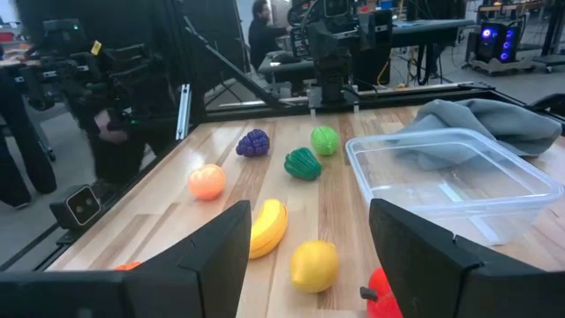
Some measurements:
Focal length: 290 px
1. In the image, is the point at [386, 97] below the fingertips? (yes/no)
No.
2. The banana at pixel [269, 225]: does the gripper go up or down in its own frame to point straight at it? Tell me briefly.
You'd move down.
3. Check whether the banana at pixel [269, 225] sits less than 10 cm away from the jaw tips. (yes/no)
no
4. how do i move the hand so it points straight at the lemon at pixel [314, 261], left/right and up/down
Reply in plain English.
1.6 cm to the right and 11.3 cm down to line up with the lemon at pixel [314, 261].
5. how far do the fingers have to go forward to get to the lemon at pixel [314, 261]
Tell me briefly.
Approx. 10.7 cm.
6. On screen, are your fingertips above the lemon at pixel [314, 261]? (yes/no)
Yes.
